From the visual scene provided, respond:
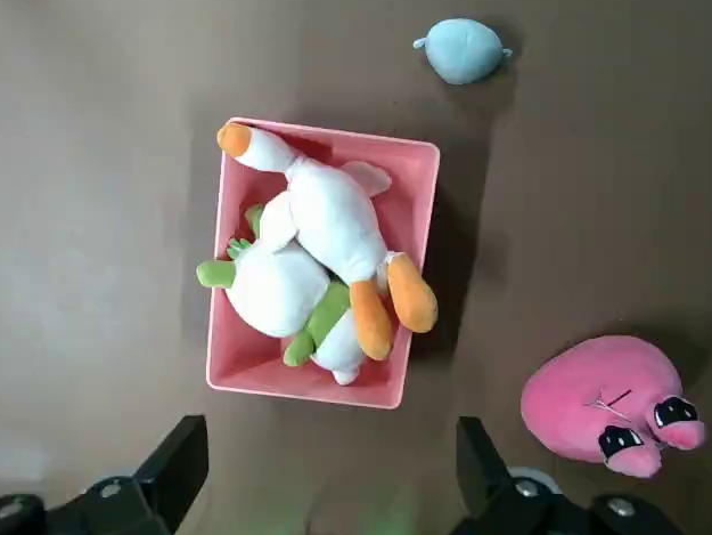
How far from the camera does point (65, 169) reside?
1.944 ft

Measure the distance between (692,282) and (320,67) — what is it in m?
0.59

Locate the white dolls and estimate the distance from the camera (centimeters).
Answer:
(325, 215), 48.8 centimeters

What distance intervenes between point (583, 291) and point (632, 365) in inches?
4.79

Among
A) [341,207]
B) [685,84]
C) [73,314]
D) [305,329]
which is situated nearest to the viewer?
[341,207]

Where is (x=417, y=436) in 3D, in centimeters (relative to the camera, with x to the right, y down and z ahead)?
(9.1, 25.1, 65.4)

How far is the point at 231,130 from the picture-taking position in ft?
1.53

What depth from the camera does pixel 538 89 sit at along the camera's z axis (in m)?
0.57

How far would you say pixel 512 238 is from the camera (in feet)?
1.98

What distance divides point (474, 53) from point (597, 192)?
0.25 meters

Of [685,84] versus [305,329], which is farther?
[685,84]

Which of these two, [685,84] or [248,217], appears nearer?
[248,217]

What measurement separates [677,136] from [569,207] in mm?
165

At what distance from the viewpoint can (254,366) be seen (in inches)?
23.37

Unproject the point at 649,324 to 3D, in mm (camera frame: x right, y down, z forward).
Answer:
(419, 81, 621)

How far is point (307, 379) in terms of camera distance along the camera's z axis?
580mm

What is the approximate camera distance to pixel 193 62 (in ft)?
1.86

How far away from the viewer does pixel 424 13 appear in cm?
55.4
